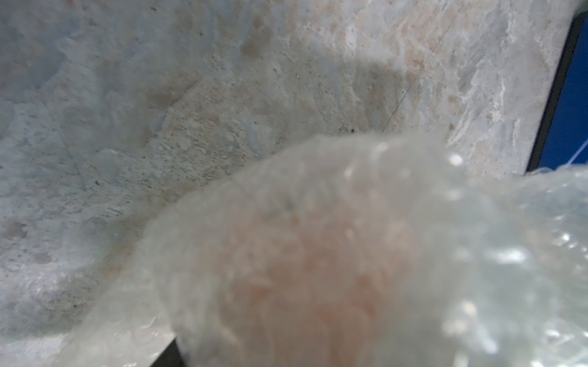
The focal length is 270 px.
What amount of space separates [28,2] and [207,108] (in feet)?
0.207

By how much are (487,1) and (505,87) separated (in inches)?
2.41

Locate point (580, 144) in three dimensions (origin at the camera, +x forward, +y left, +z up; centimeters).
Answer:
(22.6, -23.7, 3.0)

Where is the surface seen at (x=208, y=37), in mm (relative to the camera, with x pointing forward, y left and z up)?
(111, 36, 57)

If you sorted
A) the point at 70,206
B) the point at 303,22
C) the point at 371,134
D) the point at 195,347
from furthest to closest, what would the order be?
the point at 371,134, the point at 303,22, the point at 70,206, the point at 195,347

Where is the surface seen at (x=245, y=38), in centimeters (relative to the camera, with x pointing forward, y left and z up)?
(11.7, 2.1, 5.9)

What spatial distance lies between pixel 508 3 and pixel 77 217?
0.270 metres

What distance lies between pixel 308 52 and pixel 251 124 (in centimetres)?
4.3

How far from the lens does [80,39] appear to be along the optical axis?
0.094 m

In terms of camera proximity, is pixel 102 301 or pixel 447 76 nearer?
pixel 102 301

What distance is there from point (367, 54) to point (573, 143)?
21.4cm

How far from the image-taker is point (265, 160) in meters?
0.136

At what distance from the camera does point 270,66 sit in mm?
125

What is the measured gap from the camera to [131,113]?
0.106 m

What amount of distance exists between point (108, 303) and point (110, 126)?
7.5 cm

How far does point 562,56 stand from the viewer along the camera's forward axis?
0.727 feet

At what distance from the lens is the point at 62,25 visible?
0.091 metres

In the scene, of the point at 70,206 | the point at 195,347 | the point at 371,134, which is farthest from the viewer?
the point at 371,134

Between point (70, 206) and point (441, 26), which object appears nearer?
point (70, 206)

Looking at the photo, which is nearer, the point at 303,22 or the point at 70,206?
the point at 70,206

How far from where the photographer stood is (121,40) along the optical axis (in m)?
0.099

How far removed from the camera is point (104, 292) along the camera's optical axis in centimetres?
11.8

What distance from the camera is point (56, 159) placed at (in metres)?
0.099
